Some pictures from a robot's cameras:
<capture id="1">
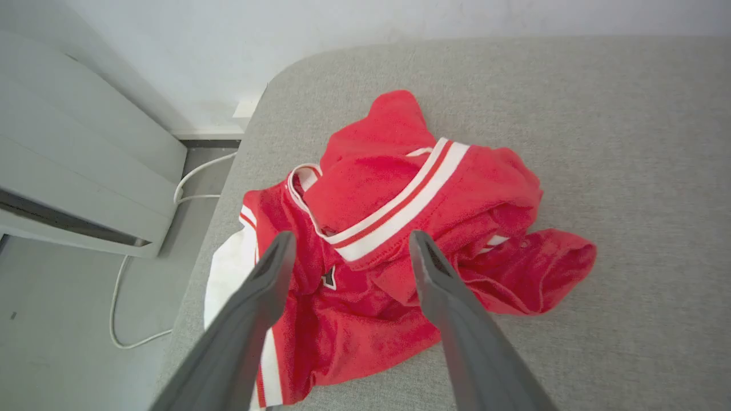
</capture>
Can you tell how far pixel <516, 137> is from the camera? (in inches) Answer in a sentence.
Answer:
Seen from the camera, pixel <516, 137> lies at a depth of 9.4 inches.
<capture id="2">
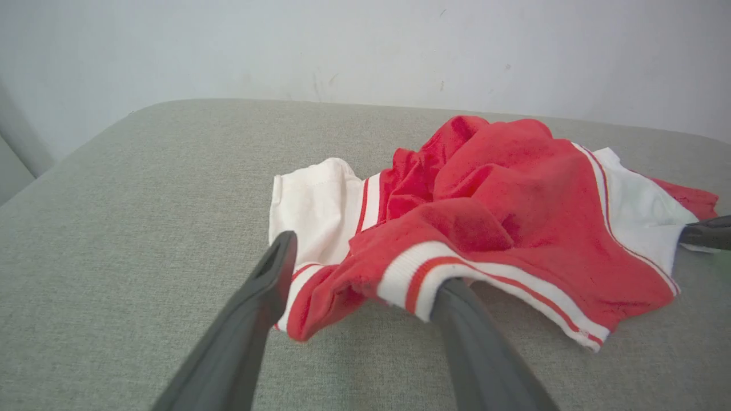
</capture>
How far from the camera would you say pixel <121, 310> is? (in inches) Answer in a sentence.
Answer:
The photo places pixel <121, 310> at a depth of 6.9 inches.
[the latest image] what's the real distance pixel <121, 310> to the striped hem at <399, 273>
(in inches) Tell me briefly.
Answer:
Straight-line distance, pixel <121, 310> to the striped hem at <399, 273>: 7.7 inches.
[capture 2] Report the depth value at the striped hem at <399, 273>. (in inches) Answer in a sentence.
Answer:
The estimated depth of the striped hem at <399, 273> from the camera is 3.4 inches.
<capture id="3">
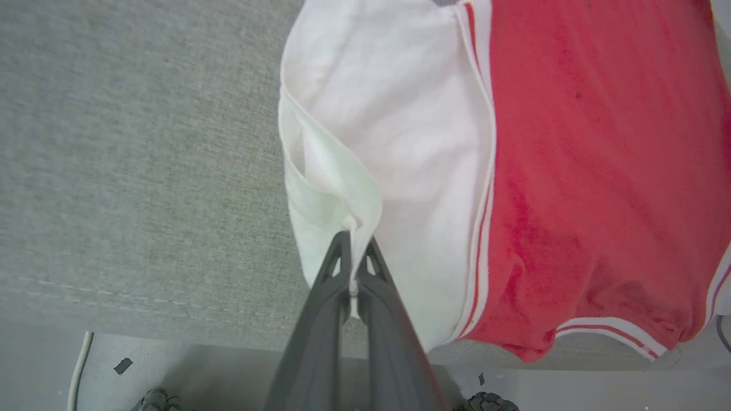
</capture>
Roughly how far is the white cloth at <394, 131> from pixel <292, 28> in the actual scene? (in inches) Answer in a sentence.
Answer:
Going straight from the white cloth at <394, 131> to pixel <292, 28> covers 2.1 inches.
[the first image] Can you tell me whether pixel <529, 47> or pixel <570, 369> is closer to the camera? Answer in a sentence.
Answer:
Out of pixel <529, 47> and pixel <570, 369>, closest to the camera is pixel <570, 369>.
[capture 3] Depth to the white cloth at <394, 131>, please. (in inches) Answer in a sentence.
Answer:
The white cloth at <394, 131> lies at roughly 4.6 inches from the camera.
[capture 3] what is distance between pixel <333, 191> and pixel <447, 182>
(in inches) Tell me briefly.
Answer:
Straight-line distance, pixel <333, 191> to pixel <447, 182>: 2.1 inches.
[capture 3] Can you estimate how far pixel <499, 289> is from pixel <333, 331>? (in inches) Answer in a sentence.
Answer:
The straight-line distance between pixel <333, 331> and pixel <499, 289> is 4.2 inches.
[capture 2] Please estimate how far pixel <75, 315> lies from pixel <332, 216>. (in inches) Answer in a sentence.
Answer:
The straight-line distance between pixel <75, 315> and pixel <332, 216> is 7.1 inches.
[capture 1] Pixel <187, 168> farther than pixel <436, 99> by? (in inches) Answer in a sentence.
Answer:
Taking pixel <436, 99> as the reference, pixel <187, 168> is farther away by 23.4 inches.
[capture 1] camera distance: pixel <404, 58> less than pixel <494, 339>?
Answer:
nope
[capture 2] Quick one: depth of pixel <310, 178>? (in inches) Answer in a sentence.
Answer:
Pixel <310, 178> lies at roughly 9.6 inches from the camera.
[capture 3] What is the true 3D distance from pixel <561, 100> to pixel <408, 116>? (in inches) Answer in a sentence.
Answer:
Pixel <561, 100> and pixel <408, 116> sit about 4.2 inches from each other.
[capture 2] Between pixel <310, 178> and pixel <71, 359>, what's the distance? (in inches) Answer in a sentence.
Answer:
In the real scene, pixel <310, 178> and pixel <71, 359> are separated by 7.7 inches, point to point.
